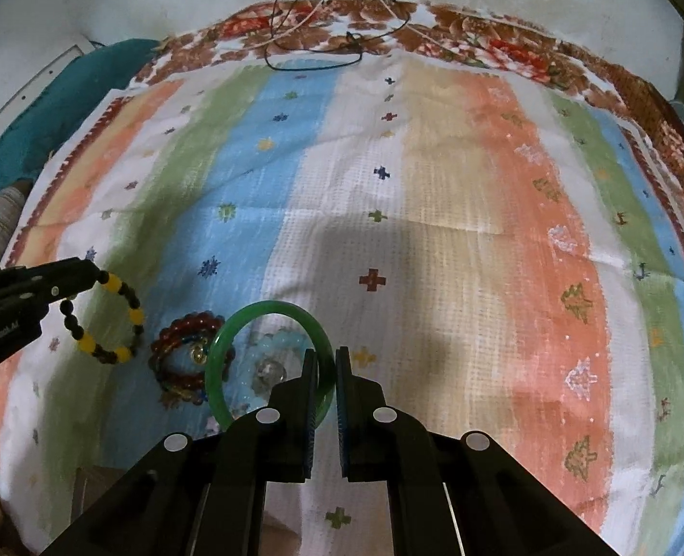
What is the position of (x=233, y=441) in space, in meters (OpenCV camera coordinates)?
(-0.028, 0.042, 0.064)

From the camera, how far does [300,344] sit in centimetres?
20.4

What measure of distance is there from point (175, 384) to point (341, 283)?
0.15 meters

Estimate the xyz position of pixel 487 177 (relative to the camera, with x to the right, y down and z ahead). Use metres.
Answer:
(0.153, -0.106, 0.274)

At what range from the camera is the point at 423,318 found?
20.7 cm

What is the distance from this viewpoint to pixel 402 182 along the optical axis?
0.27 metres

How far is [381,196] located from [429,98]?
0.737 ft

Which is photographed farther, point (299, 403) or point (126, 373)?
point (126, 373)

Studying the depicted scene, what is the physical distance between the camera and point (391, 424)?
7.5cm

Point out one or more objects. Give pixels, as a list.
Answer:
- yellow-and-dark beaded bracelet (102,321)
- green bangle (254,316)

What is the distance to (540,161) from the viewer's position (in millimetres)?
293

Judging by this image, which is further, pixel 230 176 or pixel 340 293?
pixel 230 176

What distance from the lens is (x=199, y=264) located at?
0.804ft

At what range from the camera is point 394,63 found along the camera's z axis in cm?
41.1

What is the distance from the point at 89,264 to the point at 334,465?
0.20 m

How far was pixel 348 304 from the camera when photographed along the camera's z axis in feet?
0.71

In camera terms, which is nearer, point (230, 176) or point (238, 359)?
point (238, 359)

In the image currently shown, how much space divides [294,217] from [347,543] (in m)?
0.26
